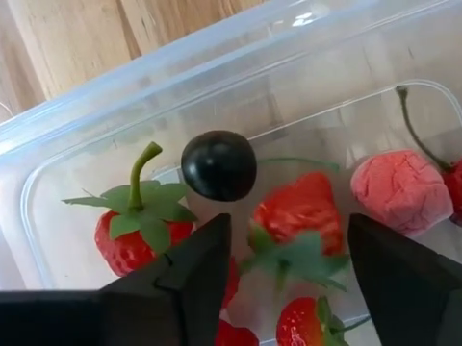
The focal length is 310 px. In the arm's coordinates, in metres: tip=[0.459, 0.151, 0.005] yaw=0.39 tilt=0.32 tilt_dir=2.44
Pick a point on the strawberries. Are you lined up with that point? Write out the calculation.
Strawberries: pixel (296, 213)
Spot straight below the gripper: (296, 230)
Gap right in the picture ≈ 0.001 m
Gap up in the picture ≈ 0.007 m
Picture right, in the arm's axes = (cos(yaw), sin(yaw)) = (cos(0.39), sin(0.39)) = (0.925, 0.380)
Picture up, in the arm's axes = (-sin(yaw), cos(yaw)) = (-0.380, 0.925)
Move = gap right × picture right + gap up × picture up = 0.001 × (0.925, 0.380) + 0.007 × (-0.380, 0.925) = (-0.002, 0.007) m
Goal = tip + move = (0.459, 0.151) + (-0.002, 0.007) = (0.457, 0.158) m
Length of the move = √((-0.002)² + 0.007²) = 0.007 m
Lined up (within 0.02 m)? 0.007 < 0.02, so yes
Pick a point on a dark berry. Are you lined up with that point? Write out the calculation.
Dark berry: pixel (218, 165)
Spot straight below the gripper: (296, 230)
Gap right in the picture ≈ -0.023 m
Gap up in the picture ≈ 0.023 m
Picture right, in the arm's axes = (cos(yaw), sin(yaw)) = (cos(0.39), sin(0.39)) = (0.925, 0.380)
Picture up, in the arm's axes = (-sin(yaw), cos(yaw)) = (-0.380, 0.925)
Move = gap right × picture right + gap up × picture up = -0.023 × (0.925, 0.380) + 0.023 × (-0.380, 0.925) = (-0.030, 0.013) m
Goal = tip + move = (0.459, 0.151) + (-0.030, 0.013) = (0.429, 0.164) m
Length of the move = √((-0.030)² + 0.013²) = 0.033 m
Lined up (within 0.02 m)? 0.033 ≥ 0.02, so no
